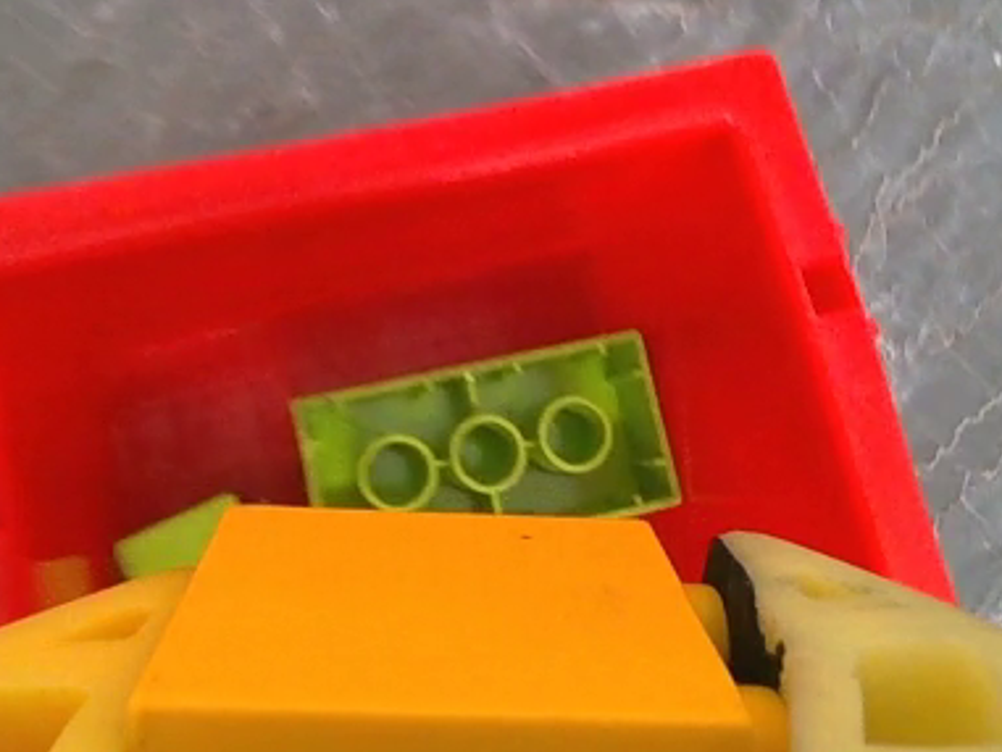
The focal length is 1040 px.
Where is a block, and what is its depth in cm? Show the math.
Pixel: (369, 682)
Edge pixels: (140, 679), (729, 679)
Size in pixels = 729 - 140 = 589 px
Physical size ≈ 3.7 cm
Depth = focal length * physical size / size in pixels = 1040 * 3.7 / 589 = 6.5 cm
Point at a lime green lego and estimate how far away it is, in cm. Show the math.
Pixel: (543, 432)
Edge pixels: (310, 487), (660, 417)
Size in pixels = sqrt((660 - 310)^2 + (487 - 417)^2) = 357 px
Physical size ≈ 6.2 cm
Depth = focal length * physical size / size in pixels = 1040 * 6.2 / 357 = 18.1 cm
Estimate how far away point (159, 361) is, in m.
0.191
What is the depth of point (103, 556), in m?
0.161
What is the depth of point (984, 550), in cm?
21.6
